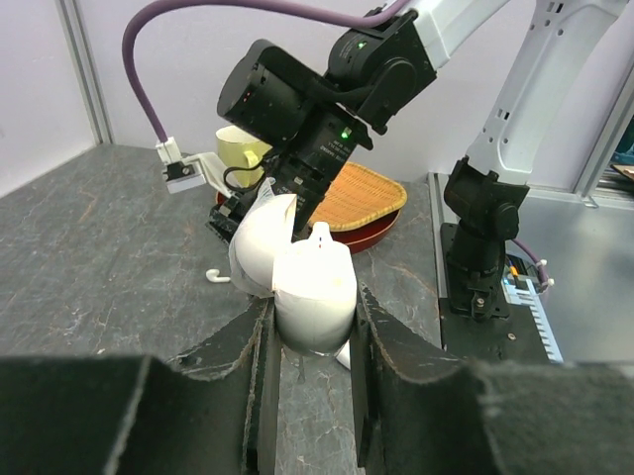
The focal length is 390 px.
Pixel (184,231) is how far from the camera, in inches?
Maybe 23 in.
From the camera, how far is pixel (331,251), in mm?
Roughly 125 mm from the viewpoint.
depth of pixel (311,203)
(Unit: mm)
I'd estimate 344 mm.
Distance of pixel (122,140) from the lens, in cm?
Approximately 88 cm.
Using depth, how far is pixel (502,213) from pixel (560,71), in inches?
Around 6 in, point to point.
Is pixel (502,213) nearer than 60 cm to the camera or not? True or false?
True
